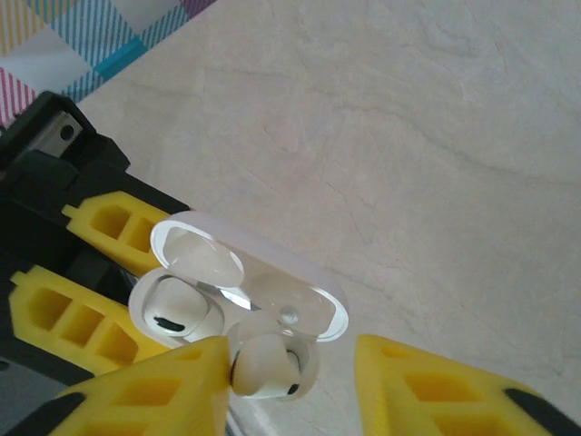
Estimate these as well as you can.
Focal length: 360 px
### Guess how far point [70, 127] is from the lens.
About 0.137 m.

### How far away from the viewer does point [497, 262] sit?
About 0.358 m.

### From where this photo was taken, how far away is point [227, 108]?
About 0.474 m.

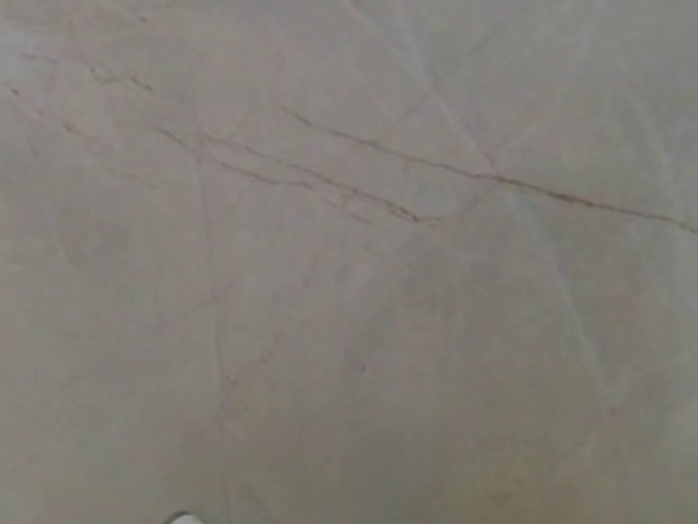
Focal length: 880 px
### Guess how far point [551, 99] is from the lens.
About 0.103 m.

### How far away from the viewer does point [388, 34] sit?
About 0.107 m.

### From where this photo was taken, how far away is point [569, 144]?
About 0.103 m.

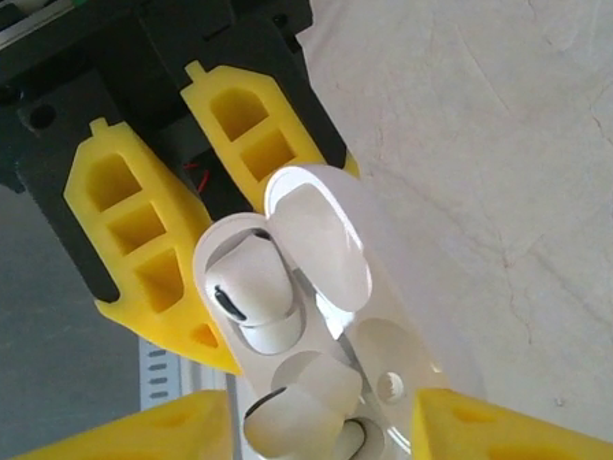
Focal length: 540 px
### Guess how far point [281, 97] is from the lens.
About 0.119 m.

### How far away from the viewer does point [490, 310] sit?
About 0.352 m.

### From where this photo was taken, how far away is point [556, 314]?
About 0.336 m.

